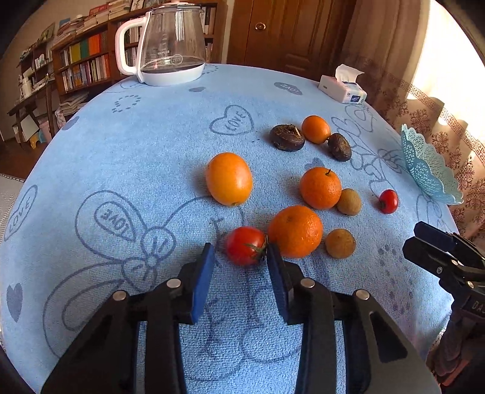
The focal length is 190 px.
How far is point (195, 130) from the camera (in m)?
0.211
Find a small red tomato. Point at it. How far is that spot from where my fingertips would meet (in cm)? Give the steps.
Where the fingertips would meet: pixel (240, 248), depth: about 13.1 cm
Small red tomato: pixel (245, 242), depth: about 11.3 cm
Forward = object depth - fingertip depth = 11.3 - 13.1 = -1.8 cm
Right of the fingertips: about 0.3 cm
Down from the fingertips: about -0.8 cm
Distance = sqrt(forward^2 + right^2 + down^2) = sqrt((-1.8)^2 + 0.3^2 + (-0.8)^2) = 2.0 cm
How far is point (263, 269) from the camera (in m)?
0.123
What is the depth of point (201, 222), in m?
0.139
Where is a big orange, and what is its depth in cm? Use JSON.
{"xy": [295, 229], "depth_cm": 11.4}
